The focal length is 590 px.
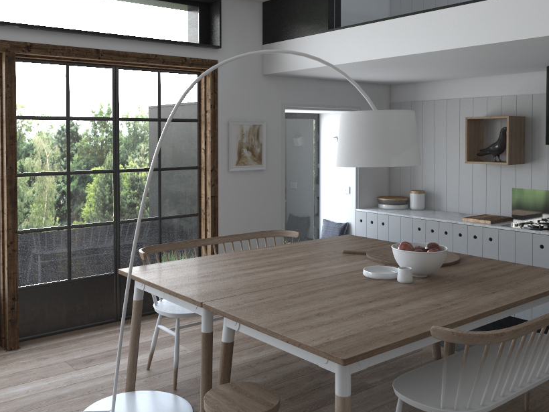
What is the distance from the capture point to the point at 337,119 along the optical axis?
22.1 ft

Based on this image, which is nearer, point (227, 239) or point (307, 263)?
point (307, 263)

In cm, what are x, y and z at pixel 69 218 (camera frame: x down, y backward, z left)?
(10, -468, 163)

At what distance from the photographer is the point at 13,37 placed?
412cm

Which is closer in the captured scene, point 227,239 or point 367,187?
point 227,239

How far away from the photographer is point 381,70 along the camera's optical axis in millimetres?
5343

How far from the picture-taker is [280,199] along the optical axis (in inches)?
233

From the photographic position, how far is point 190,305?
3.13 metres

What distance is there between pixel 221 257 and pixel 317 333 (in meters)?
1.60

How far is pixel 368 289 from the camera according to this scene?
3.18 metres

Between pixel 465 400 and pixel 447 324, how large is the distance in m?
0.31

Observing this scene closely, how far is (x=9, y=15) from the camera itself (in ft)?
13.8

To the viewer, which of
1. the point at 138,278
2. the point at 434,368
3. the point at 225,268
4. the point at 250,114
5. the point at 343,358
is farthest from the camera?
the point at 250,114

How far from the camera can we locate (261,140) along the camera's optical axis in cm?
565

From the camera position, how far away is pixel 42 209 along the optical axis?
4.54 m

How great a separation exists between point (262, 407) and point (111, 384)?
5.43 feet

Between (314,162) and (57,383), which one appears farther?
(314,162)

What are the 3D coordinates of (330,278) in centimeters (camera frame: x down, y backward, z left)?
(41, -341, -32)

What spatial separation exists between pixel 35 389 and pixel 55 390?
13cm

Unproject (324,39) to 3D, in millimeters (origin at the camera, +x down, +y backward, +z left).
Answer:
(-1412, -4953, -422)

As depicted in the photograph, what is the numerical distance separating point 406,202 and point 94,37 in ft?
12.3

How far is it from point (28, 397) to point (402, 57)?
3433 millimetres

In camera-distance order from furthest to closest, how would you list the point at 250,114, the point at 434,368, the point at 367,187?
the point at 367,187 > the point at 250,114 > the point at 434,368
